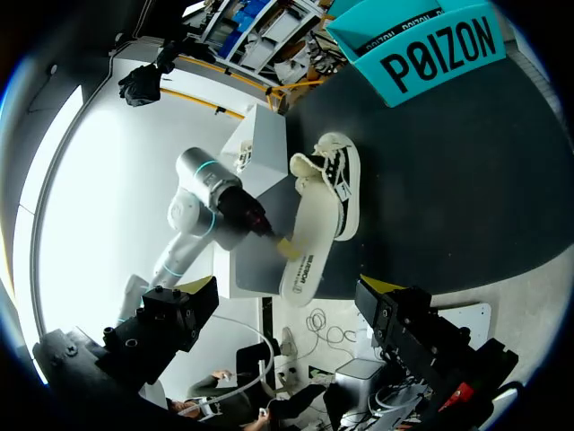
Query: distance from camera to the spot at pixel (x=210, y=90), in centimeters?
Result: 172.5
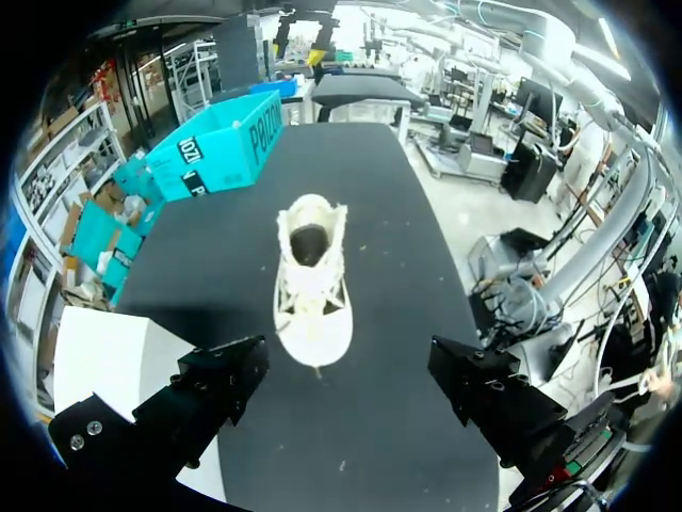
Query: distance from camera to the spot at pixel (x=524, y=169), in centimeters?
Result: 151.3
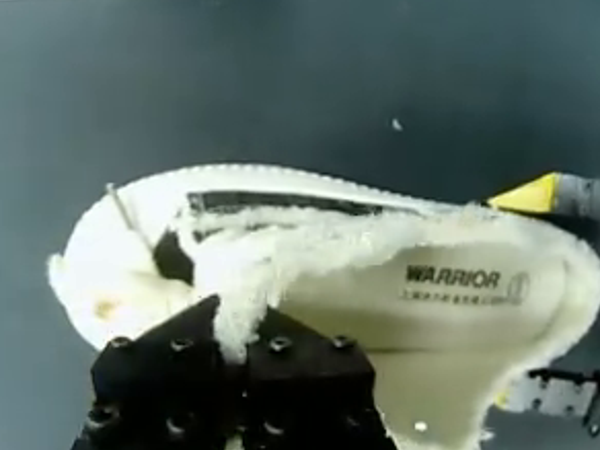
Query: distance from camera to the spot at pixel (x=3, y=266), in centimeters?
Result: 21.1
